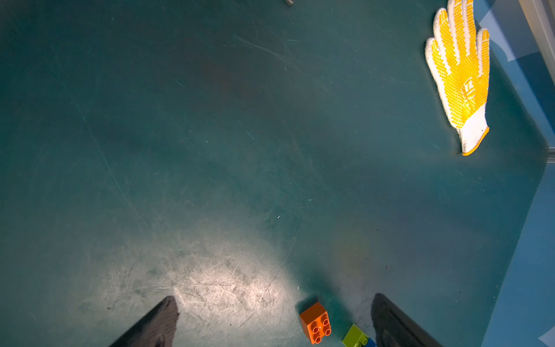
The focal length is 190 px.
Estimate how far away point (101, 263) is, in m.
0.162
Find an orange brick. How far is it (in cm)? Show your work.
Location: (315, 319)
Endpoints: (304, 331), (328, 315)
Span in the image = √((328 − 304)² + (331 − 315)²) = 29 px
True span ≈ 3.5 cm
Distance = focal length × true span ÷ span in the image = 190 × 3.5 ÷ 29 = 22.9 cm
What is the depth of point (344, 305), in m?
0.287
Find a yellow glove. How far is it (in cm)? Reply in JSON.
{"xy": [457, 58], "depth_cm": 28.5}
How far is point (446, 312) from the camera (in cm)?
42.2
